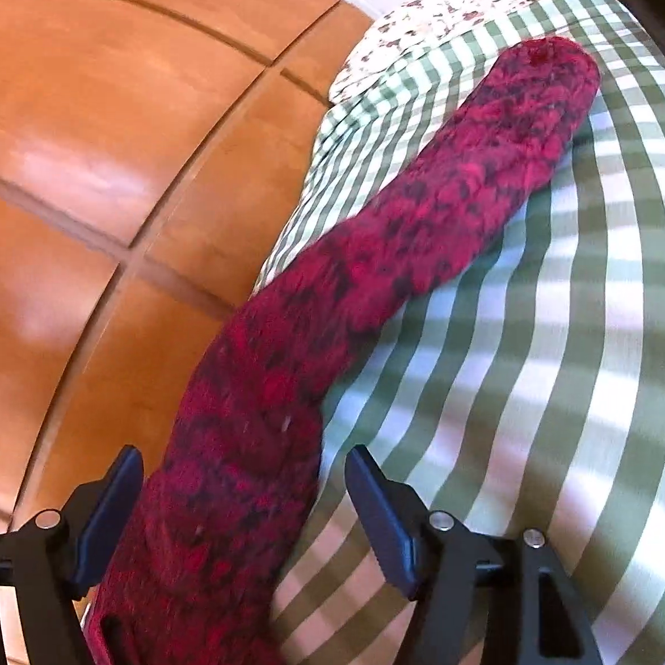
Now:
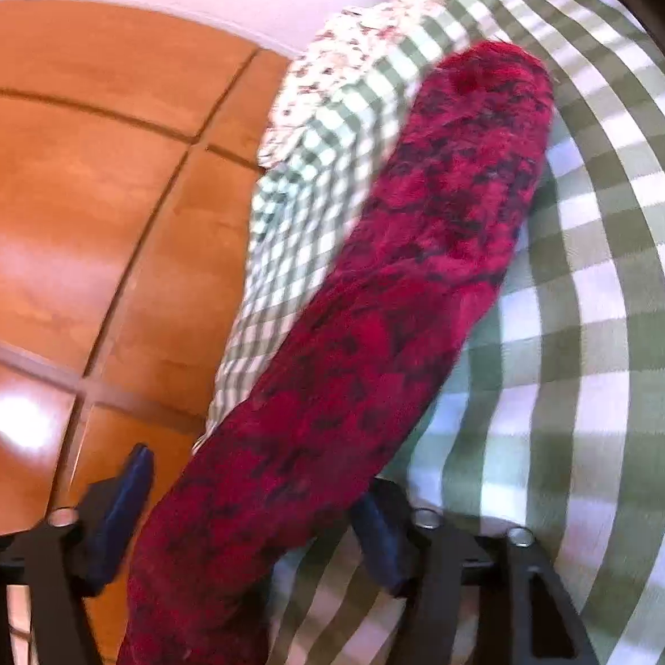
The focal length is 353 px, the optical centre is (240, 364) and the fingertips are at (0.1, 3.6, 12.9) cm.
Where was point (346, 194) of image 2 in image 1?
[420, 125]
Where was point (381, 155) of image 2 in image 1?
[456, 101]
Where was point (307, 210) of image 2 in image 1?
[379, 133]
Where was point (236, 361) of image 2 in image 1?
[292, 246]
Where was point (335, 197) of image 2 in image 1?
[409, 126]
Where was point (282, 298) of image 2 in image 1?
[348, 195]
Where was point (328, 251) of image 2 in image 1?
[400, 162]
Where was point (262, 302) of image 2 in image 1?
[325, 199]
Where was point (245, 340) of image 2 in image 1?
[304, 228]
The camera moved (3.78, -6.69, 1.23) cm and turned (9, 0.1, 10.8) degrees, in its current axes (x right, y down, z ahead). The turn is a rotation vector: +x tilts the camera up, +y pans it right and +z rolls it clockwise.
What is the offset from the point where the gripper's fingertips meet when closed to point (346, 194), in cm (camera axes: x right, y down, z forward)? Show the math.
Same point in image 1: (420, 125)
Lens distortion: too large to triangulate
Depth by eye ≈ 24.6 cm
Right of the camera ≈ 8.4 cm
Down from the camera ≈ -13.4 cm
Offset = (right, down, depth) - fingertips = (8.4, -13.4, 24.6) - (0.1, 3.6, 12.9) = (8.3, -17.0, 11.7) cm
If I closed now, would that point be between the fingertips? no
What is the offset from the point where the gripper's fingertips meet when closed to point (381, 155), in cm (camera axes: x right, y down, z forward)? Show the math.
Same point in image 1: (456, 101)
Lens distortion: too large to triangulate
Depth by eye ≈ 21.2 cm
Right of the camera ≈ 10.4 cm
Down from the camera ≈ -15.5 cm
Offset = (right, down, depth) - fingertips = (10.4, -15.5, 21.2) - (0.1, 3.6, 12.9) = (10.3, -19.1, 8.3) cm
If I closed now, would that point be between the fingertips? no
